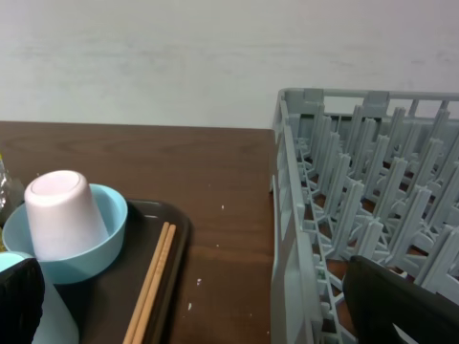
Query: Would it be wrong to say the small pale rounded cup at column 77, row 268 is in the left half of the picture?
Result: no
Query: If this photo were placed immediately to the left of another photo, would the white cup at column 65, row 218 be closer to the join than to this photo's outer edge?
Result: no
